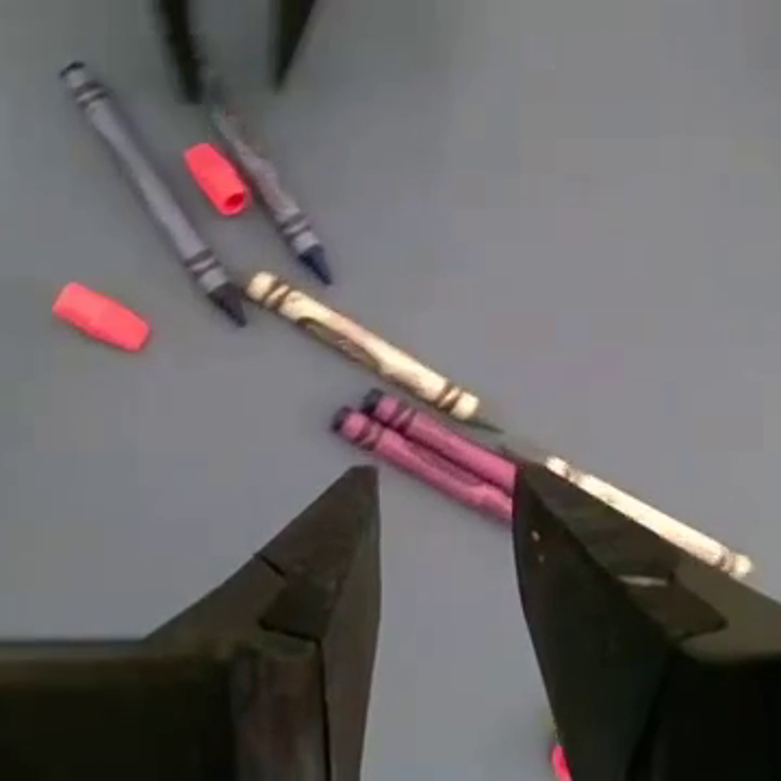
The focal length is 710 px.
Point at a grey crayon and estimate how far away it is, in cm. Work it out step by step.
Location: (94, 98)
Opposite edges: (72, 66), (242, 325)
Size in the image = sqrt((242 - 72)^2 + (325 - 66)^2) = 310 px
Real size: about 9.2 cm
Distance = focal length * real size / size in the image = 710 * 9.2 / 310 = 21.1 cm
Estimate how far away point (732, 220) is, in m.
0.256
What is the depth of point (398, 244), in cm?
22.7
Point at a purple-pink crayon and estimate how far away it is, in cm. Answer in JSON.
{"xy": [361, 430], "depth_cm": 20.8}
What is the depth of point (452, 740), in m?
0.206
